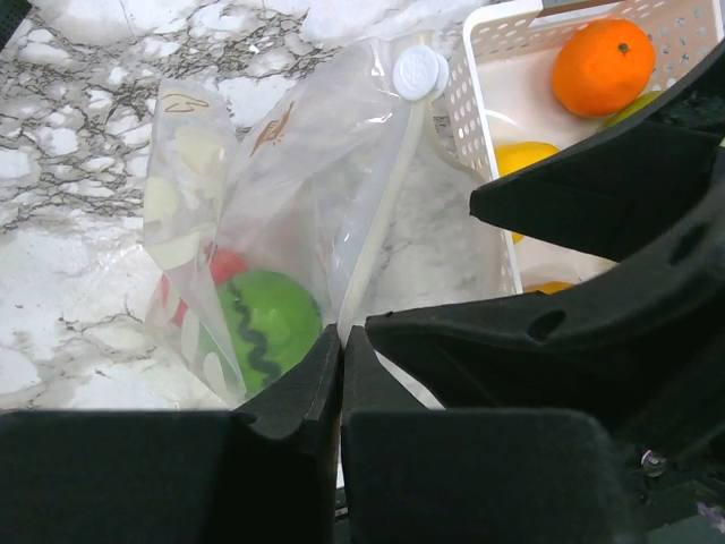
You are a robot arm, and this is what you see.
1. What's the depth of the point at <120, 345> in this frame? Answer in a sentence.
In camera coordinates, the point at <120, 345> has a depth of 37.7 cm.
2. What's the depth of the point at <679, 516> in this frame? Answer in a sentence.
In camera coordinates, the point at <679, 516> has a depth of 47.4 cm.
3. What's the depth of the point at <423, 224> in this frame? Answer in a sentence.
In camera coordinates, the point at <423, 224> has a depth of 40.6 cm.
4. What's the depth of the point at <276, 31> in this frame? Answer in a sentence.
In camera coordinates, the point at <276, 31> has a depth of 37.3 cm.
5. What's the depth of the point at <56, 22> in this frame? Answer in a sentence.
In camera coordinates, the point at <56, 22> has a depth of 34.8 cm.
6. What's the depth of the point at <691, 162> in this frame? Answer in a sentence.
In camera coordinates, the point at <691, 162> has a depth of 14.9 cm.
